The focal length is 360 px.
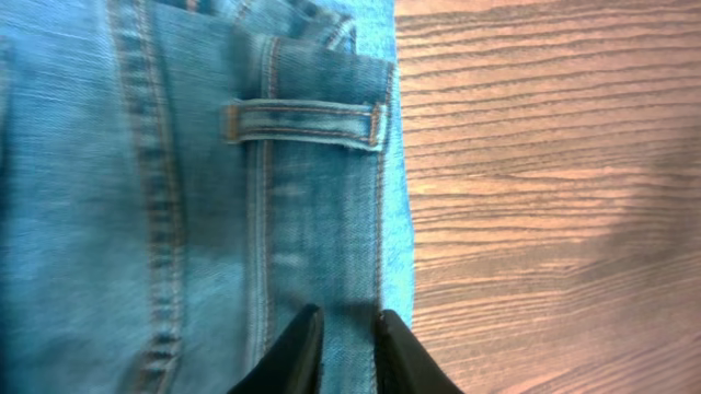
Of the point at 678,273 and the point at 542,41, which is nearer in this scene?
the point at 542,41

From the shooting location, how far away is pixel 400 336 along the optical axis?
2.92 inches

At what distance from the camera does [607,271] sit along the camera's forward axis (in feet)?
0.915

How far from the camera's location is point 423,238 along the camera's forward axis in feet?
0.732

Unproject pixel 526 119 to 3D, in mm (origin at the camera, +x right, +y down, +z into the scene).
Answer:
(114, -51, 231)

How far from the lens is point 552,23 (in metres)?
0.224

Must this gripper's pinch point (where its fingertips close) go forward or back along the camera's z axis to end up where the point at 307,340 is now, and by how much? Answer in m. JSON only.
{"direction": "back", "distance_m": 0.023}

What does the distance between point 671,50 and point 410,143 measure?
8.65 inches

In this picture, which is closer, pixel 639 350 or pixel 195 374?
pixel 195 374

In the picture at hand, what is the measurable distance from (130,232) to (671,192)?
1.225ft

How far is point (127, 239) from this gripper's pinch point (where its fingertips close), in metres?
0.079

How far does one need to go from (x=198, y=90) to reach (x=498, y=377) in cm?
27.6

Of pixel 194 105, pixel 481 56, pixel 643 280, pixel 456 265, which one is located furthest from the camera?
pixel 643 280

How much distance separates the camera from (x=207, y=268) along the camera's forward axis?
122mm

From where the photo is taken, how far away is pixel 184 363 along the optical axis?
4.92 inches

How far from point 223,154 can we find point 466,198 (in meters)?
0.161

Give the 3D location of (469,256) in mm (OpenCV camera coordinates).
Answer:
(78, 39, 236)

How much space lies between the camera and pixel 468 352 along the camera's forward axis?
9.88 inches

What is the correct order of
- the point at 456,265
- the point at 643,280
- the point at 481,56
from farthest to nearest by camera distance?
the point at 643,280 → the point at 456,265 → the point at 481,56

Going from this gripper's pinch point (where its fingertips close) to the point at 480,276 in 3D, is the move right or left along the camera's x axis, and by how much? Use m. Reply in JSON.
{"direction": "right", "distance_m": 0.089}

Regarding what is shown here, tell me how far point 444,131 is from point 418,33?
0.189 feet

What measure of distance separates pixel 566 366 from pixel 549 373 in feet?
0.058

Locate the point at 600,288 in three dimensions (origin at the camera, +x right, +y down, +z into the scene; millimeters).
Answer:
(198, 72, 280)

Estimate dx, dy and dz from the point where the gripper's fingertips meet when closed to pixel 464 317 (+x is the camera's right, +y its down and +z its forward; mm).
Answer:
(79, 49, 149)

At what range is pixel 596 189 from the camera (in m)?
0.260

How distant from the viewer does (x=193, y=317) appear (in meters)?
0.124

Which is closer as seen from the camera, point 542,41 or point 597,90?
point 542,41
